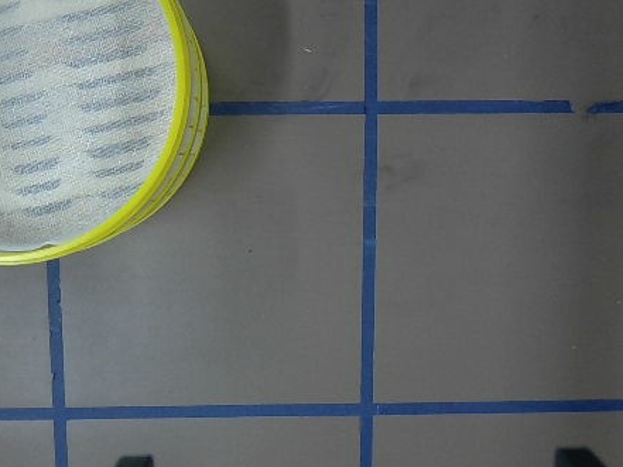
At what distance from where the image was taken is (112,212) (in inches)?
16.13

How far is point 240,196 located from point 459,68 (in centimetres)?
19.1

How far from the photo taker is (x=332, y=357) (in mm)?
518

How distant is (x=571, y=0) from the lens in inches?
19.03

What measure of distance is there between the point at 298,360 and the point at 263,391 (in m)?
0.04

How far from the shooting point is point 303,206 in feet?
1.64

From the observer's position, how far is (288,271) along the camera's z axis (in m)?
0.51

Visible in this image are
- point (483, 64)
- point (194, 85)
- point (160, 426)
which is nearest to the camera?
point (194, 85)

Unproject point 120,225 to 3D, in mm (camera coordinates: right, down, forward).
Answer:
(-112, -5, 381)

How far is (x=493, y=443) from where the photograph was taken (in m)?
0.53

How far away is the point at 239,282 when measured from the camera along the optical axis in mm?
507

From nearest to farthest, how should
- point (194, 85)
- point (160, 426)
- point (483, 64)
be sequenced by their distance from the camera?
point (194, 85) → point (483, 64) → point (160, 426)

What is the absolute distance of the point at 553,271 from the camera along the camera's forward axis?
51.3 cm

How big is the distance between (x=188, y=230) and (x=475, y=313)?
0.765 ft

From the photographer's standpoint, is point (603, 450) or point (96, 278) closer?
point (96, 278)

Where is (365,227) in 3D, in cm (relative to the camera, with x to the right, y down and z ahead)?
(4.1, -0.4, 50.4)

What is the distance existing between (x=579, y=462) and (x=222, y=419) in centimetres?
41.9

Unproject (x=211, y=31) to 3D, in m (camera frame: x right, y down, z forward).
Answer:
(-0.074, -0.149, 0.479)

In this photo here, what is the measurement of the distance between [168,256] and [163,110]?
5.46 inches

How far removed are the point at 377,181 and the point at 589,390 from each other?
0.24m

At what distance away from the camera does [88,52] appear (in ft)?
1.30

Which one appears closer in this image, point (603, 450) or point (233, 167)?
point (233, 167)

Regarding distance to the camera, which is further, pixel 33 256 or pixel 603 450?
pixel 603 450
